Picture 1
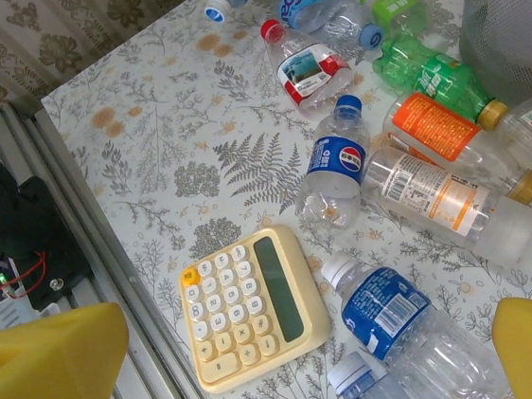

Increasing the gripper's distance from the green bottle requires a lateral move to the left.
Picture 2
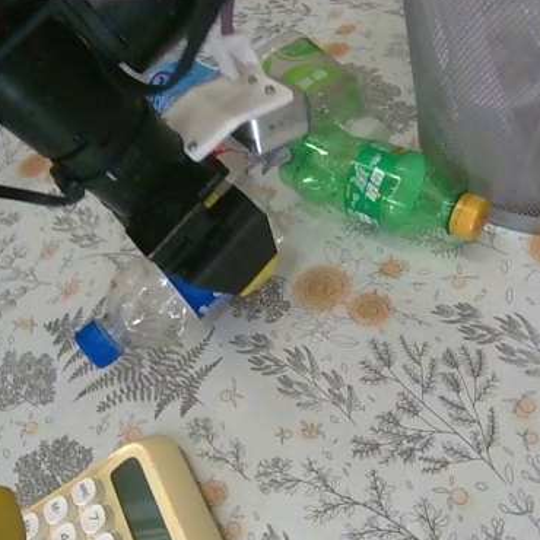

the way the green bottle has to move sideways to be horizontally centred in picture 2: left.
